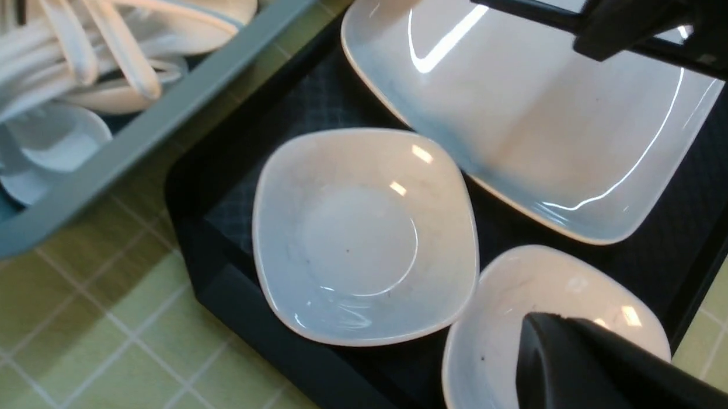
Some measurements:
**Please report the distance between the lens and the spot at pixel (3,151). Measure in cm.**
Maybe 27.9 cm.

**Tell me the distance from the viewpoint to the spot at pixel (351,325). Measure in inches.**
Close to 11.2 in.

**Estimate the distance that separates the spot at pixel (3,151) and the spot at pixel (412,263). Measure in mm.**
I'd say 231 mm.

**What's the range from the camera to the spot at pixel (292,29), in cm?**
The depth is 35.6 cm.

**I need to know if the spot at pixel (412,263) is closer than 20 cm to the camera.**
no

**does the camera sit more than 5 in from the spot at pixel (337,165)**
yes

